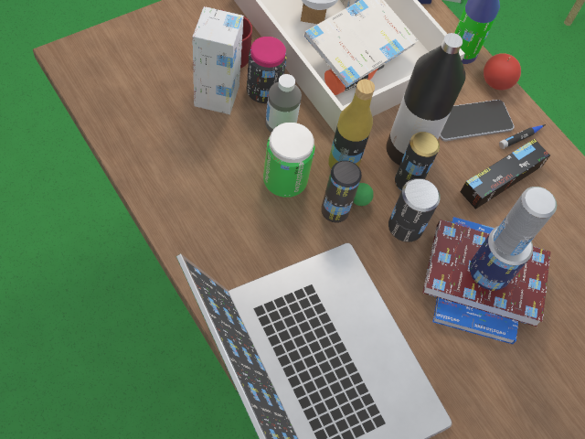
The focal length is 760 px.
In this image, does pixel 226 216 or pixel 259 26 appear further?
pixel 259 26

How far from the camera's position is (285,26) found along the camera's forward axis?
160.3cm

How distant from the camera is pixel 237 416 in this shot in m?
2.031

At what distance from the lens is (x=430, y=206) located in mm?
1285

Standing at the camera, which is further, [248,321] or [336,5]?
[336,5]

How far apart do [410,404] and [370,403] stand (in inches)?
2.60

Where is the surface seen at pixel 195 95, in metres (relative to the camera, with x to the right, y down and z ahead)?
(-0.186, -0.236, 1.454)

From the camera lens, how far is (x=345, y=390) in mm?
1231

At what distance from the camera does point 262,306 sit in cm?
128.5

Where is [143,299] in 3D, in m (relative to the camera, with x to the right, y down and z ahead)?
(-0.422, 0.227, 2.163)

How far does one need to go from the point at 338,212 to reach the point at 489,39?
5.522ft

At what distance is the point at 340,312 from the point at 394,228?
0.189 m

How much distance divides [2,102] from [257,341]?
1.573 m

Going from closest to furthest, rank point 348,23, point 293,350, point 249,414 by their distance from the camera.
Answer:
point 249,414 → point 293,350 → point 348,23

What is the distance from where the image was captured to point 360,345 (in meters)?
1.270

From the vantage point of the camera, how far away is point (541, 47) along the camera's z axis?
9.129 ft

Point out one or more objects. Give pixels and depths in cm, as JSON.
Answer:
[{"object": "book", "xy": [466, 292], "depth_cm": 130.2}, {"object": "ball", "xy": [364, 195], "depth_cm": 138.0}, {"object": "bottle", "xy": [354, 126], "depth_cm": 131.3}, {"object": "can", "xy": [496, 264], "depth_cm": 123.0}]

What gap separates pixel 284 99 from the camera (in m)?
1.386
